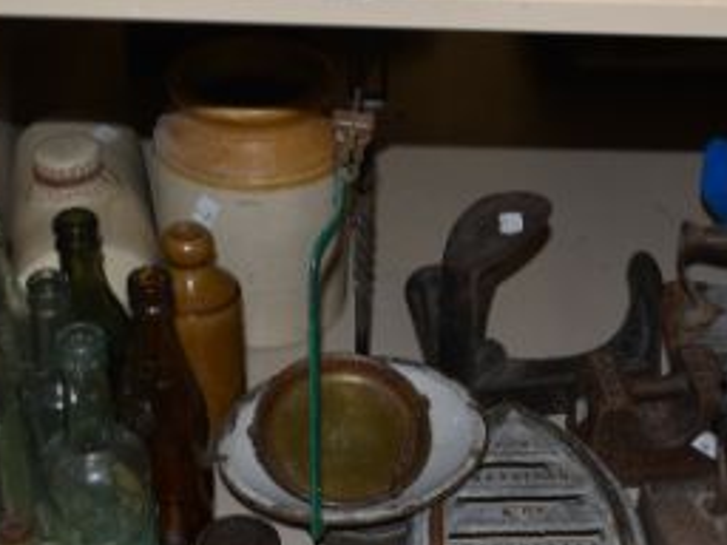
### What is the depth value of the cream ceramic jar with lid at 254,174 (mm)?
about 1733 millimetres

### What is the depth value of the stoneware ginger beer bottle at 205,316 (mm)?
about 1674 millimetres

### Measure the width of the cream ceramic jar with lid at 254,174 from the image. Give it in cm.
about 14.6 centimetres

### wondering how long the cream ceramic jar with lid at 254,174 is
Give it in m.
about 0.248 metres

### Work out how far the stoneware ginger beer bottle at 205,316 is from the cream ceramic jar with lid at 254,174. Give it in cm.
about 13.2 centimetres

